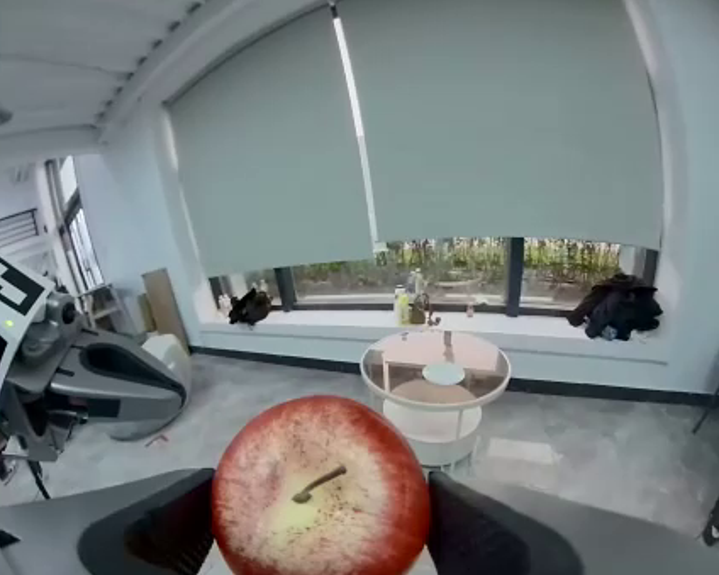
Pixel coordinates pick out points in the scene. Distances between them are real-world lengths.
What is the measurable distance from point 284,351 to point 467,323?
4.661 feet

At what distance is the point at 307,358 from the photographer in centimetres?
197.3

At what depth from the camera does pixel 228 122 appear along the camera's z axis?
1851 millimetres

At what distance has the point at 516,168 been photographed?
138.2 cm

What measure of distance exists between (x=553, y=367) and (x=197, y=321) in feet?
10.035

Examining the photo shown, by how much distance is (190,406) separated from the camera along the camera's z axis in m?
1.574

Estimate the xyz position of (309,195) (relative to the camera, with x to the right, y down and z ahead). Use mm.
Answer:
(-340, -661, 1818)

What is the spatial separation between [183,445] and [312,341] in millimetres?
1178

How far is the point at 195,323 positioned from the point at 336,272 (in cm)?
162.6

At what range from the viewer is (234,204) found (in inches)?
80.36

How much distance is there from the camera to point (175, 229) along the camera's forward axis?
2.160 m

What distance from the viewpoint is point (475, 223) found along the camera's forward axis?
60.25 inches

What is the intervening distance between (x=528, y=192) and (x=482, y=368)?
1.064m

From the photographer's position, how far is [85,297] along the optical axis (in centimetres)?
266.6

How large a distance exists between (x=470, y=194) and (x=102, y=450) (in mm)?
3025

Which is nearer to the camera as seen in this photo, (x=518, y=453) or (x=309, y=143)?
(x=518, y=453)

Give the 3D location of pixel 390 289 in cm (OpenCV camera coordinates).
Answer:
(24.5, 1.1, 203.5)

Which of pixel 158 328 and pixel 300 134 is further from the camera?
pixel 158 328

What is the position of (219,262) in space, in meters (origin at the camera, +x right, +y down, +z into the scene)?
(-1.327, -0.290, 2.277)

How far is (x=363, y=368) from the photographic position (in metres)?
1.072

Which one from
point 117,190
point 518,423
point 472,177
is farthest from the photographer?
point 117,190

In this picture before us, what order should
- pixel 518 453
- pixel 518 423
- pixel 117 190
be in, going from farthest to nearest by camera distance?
pixel 117 190 → pixel 518 423 → pixel 518 453
